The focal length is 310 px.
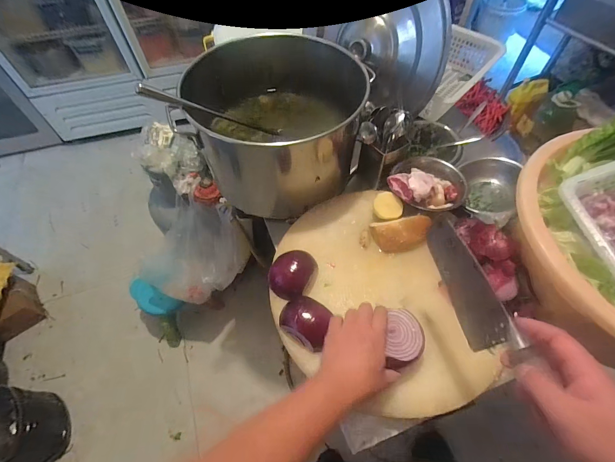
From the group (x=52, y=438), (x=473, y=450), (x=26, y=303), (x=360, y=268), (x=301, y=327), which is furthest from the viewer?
(x=26, y=303)

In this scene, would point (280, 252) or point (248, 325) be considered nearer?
point (280, 252)

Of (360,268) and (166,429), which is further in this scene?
(166,429)

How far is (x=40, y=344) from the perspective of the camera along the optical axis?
4.169ft

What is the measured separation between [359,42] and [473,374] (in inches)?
24.40

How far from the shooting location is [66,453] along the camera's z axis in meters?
1.093

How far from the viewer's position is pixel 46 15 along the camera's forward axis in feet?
5.488

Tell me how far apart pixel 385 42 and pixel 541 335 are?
0.566 meters

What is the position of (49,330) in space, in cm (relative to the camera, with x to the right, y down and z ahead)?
(-107.6, 41.4, 130.2)

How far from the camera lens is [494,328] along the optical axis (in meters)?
0.338

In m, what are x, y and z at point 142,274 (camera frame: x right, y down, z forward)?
(-0.600, 0.158, 1.133)

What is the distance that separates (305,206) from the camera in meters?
0.649

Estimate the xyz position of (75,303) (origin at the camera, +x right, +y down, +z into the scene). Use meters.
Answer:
(-0.999, 0.310, 1.341)

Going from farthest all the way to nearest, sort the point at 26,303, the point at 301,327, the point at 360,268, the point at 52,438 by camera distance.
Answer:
1. the point at 26,303
2. the point at 52,438
3. the point at 360,268
4. the point at 301,327

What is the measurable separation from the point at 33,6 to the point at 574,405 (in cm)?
256.8

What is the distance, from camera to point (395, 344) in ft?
1.401

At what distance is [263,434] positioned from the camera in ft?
0.963

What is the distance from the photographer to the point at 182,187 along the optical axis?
0.938 m

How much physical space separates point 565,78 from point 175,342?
2571 mm

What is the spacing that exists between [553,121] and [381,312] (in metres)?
1.803

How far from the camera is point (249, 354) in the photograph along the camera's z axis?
1.287 m

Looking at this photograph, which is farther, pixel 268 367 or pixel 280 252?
pixel 268 367

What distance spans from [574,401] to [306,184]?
48.9 cm
